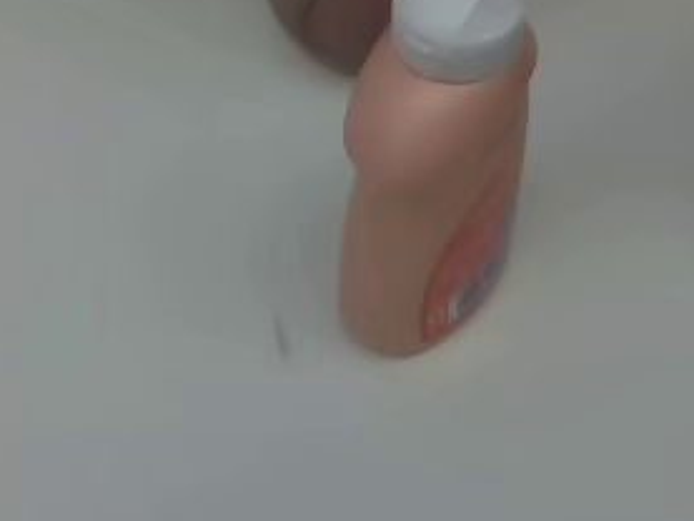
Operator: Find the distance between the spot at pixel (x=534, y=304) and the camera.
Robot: The depth is 14.3 in.
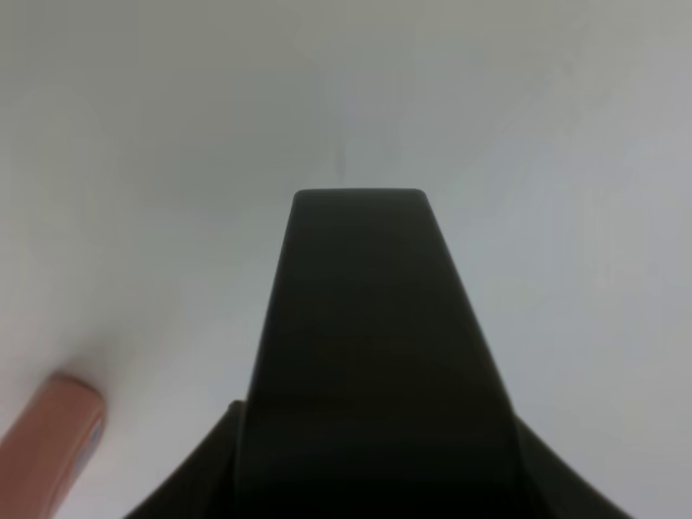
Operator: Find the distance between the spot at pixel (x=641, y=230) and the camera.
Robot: The depth is 10.8 in.
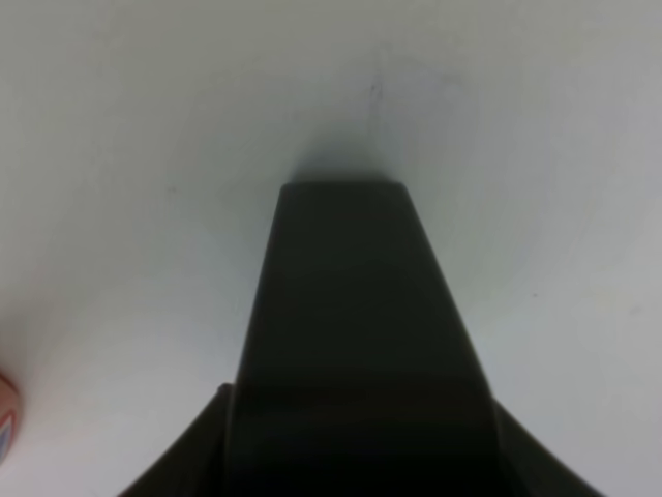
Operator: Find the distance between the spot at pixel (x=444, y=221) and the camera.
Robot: The depth is 7.1 in.
